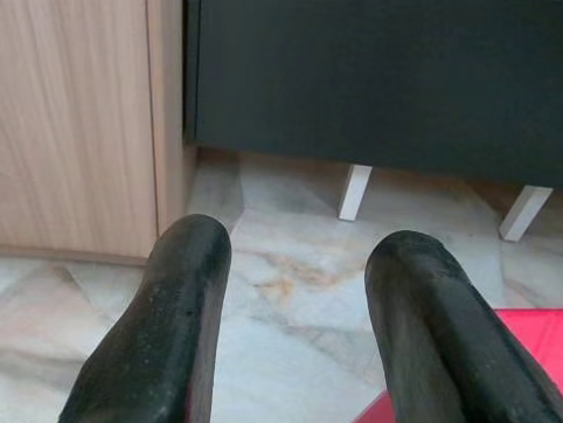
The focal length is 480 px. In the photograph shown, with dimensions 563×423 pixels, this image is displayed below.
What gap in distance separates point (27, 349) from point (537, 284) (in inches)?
39.15

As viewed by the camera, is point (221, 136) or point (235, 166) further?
point (235, 166)

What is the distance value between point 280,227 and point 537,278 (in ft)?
1.86

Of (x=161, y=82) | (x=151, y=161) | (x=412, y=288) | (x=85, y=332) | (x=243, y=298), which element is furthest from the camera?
(x=243, y=298)

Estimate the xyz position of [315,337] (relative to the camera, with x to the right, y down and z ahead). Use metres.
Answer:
(0.059, 0.223, 0.826)

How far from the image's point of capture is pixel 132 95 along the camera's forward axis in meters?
0.59

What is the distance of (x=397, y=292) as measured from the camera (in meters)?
0.09

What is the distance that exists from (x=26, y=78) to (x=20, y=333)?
409 mm

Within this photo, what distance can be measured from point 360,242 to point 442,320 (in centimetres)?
97.3

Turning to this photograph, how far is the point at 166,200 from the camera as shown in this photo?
71.1 centimetres

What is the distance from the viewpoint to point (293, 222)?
104.6 centimetres

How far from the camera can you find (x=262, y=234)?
100.4 cm

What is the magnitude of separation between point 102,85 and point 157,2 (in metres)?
0.13

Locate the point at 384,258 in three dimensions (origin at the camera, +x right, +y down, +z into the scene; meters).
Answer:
(0.021, 0.010, 0.099)

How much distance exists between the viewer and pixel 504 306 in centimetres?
94.6

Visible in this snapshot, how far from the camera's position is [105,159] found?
65.2 centimetres

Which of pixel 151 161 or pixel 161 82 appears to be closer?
pixel 161 82

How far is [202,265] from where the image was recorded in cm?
8.3

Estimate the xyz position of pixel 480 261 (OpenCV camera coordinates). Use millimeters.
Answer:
(433, 109, 1038)

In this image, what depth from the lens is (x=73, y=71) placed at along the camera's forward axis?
0.57 metres

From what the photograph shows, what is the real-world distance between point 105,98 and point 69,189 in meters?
0.17

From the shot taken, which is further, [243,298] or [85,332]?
[243,298]

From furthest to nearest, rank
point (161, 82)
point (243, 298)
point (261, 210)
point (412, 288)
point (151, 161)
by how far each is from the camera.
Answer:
point (261, 210), point (243, 298), point (151, 161), point (161, 82), point (412, 288)
